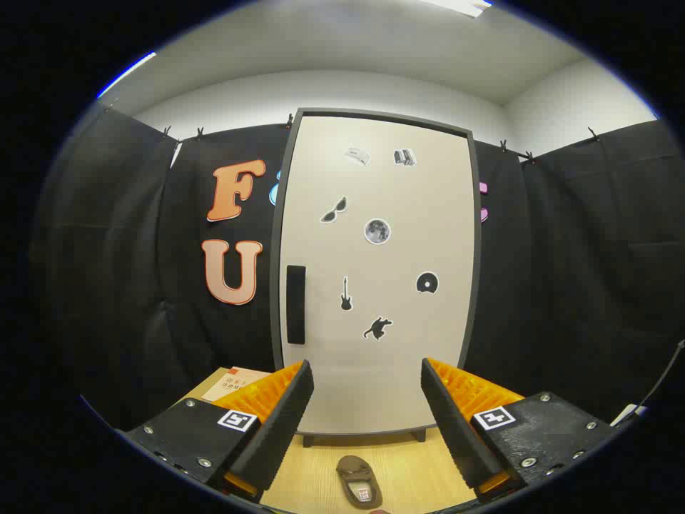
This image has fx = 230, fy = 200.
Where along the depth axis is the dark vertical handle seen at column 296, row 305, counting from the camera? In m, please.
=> 0.355 m
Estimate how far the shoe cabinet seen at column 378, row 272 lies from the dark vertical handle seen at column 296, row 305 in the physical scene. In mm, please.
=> 147 mm
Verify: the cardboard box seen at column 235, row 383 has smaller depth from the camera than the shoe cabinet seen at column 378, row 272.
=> No
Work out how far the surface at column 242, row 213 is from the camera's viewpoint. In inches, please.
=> 36.4 in
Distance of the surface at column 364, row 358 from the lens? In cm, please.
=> 38.2 cm
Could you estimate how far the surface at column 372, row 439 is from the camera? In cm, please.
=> 45.0 cm
